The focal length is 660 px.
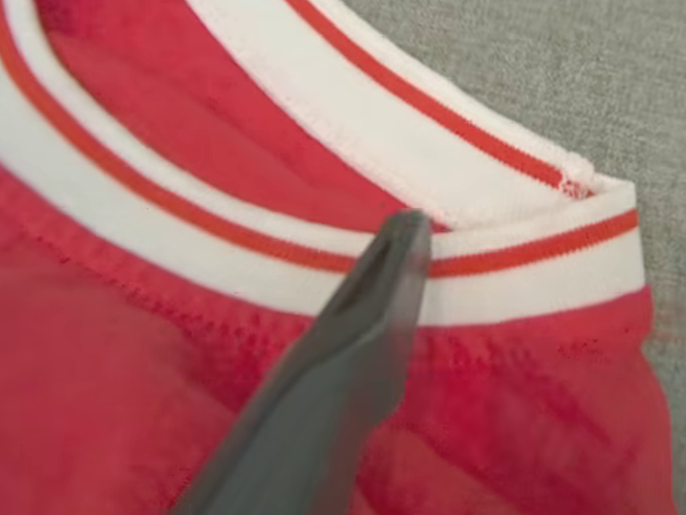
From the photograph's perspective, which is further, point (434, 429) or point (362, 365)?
point (434, 429)

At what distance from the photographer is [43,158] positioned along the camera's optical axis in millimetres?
137

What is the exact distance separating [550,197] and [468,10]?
1.71 inches

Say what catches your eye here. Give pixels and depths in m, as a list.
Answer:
- white collar [253, 15]: 0.136 m

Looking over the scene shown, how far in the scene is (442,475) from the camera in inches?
4.63

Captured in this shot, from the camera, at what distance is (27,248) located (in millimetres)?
140

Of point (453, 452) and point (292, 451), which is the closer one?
point (292, 451)

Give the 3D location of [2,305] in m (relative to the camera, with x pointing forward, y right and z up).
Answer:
(0.131, -0.056, -0.007)

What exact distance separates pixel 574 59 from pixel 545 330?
0.054m

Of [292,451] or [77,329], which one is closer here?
[292,451]

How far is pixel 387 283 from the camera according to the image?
9.2cm

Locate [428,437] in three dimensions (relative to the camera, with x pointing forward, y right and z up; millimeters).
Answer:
(120, 15, -31)

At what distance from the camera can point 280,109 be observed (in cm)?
13.3

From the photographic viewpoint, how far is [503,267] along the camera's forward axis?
0.116 meters

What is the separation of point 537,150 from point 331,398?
6.4cm

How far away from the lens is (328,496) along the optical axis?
75 mm

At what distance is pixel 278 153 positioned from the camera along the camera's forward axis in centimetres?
13.3

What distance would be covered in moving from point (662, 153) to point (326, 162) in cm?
6.5
